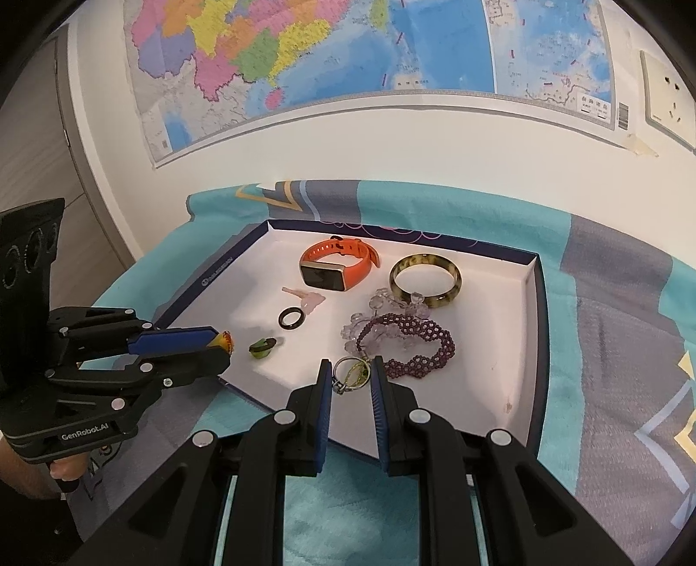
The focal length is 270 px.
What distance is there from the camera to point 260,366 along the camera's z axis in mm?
189

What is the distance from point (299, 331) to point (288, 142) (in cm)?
27.7

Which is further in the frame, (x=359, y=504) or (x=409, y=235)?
(x=409, y=235)

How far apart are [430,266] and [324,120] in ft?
0.739

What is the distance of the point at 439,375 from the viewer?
161 millimetres

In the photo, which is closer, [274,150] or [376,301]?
[376,301]

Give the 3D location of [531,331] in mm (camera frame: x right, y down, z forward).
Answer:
(131, 22, 159)

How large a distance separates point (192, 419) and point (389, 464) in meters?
0.168

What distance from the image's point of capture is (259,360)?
19.3 cm

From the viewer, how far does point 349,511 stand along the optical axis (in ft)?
0.361

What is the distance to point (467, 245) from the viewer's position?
212mm

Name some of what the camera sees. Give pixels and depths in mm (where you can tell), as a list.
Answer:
- black ring (291, 318)
- orange smartwatch (335, 269): 217 mm
- clear crystal bracelet (382, 304)
- purple beaded bracelet (417, 344)
- thin silver ring (346, 375)
- tortoiseshell bangle (424, 275)

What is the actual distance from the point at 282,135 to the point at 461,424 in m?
0.392

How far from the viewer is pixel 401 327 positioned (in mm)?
178

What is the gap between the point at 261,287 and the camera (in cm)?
25.7

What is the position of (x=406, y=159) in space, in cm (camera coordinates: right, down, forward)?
(6.5, -16.3, 27.2)

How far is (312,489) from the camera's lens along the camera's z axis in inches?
4.81

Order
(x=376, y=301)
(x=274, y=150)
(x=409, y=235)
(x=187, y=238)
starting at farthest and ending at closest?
(x=187, y=238)
(x=274, y=150)
(x=409, y=235)
(x=376, y=301)
